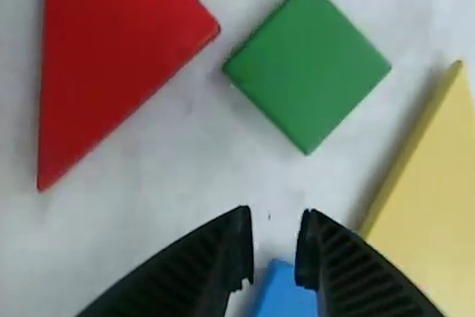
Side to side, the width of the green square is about 3.6 centimetres.
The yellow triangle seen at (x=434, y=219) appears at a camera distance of 16.0 centimetres.
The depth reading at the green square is 15.3 centimetres.
